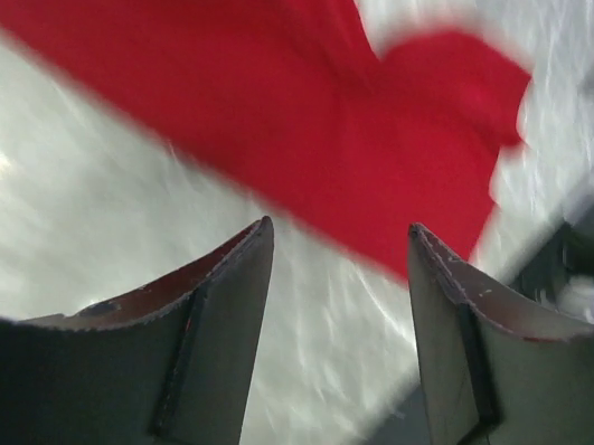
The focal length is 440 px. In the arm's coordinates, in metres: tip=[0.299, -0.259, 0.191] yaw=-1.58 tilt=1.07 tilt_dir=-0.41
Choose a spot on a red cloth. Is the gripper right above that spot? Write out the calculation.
Red cloth: pixel (209, 20)
Where the gripper would land: (196, 216)
Gap right in the picture ≈ 0.002 m
Gap up in the picture ≈ 0.134 m
Picture right, in the arm's axes = (cos(yaw), sin(yaw)) = (cos(-1.58), sin(-1.58)) = (-0.009, -1.000)
Picture up, in the arm's axes = (-sin(yaw), cos(yaw)) = (1.000, -0.009)
Move = gap right × picture right + gap up × picture up = 0.002 × (-0.009, -1.000) + 0.134 × (1.000, -0.009) = (0.134, -0.003) m
Goal = tip + move = (0.299, -0.259) + (0.134, -0.003) = (0.433, -0.262) m
Distance to move = √(0.134² + (-0.003)²) = 0.134 m
Lined up (within 0.02 m)? 0.134 ≥ 0.02, so no
